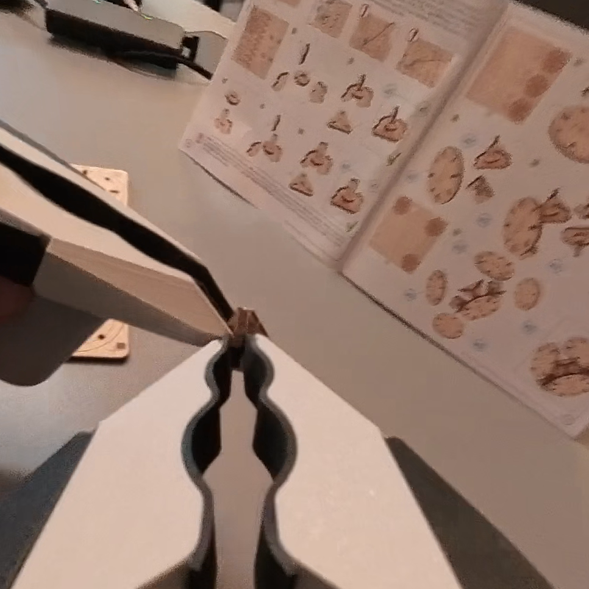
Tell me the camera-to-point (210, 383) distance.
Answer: 0.108m
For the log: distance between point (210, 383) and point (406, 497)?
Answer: 0.050m
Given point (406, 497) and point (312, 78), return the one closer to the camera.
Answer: point (406, 497)
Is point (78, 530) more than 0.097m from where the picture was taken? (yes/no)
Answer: no
